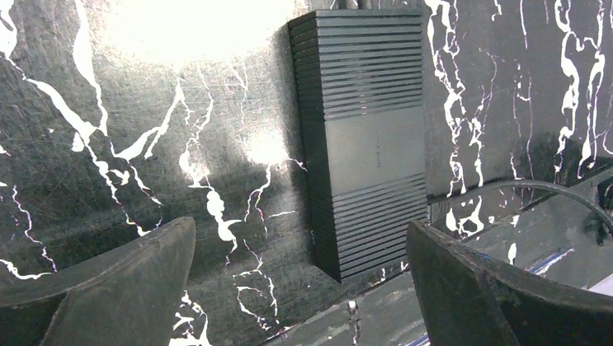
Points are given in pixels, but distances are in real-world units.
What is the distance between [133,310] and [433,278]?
0.305ft

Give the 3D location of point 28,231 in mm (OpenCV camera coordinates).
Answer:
(-118, 25, 148)

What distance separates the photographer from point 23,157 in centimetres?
14.3

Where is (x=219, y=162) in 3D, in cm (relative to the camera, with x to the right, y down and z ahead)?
(-4.4, -0.5, 18.0)

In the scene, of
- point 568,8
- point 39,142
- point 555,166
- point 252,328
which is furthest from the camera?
point 555,166

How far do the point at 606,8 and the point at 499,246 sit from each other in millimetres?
225

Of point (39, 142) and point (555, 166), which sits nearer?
point (39, 142)

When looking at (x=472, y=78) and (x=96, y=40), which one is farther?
(x=472, y=78)

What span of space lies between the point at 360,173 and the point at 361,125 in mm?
25

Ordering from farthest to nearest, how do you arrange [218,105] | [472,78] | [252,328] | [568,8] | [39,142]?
[568,8] > [472,78] > [252,328] > [218,105] > [39,142]

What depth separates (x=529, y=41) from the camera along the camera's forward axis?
27.1cm

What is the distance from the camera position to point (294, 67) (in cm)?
19.0

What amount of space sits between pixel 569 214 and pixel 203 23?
0.368 m

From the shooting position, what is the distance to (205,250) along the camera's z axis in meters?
0.184

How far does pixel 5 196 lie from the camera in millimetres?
143

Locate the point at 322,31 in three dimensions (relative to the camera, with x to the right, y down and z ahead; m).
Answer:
(0.007, -0.065, 0.165)

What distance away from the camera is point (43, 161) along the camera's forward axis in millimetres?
147

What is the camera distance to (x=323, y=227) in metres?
0.198

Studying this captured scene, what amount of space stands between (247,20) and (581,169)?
13.25 inches

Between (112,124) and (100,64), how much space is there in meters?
0.025

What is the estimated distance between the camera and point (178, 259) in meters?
0.130

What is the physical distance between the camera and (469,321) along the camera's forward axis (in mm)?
92

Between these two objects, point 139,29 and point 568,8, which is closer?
point 139,29
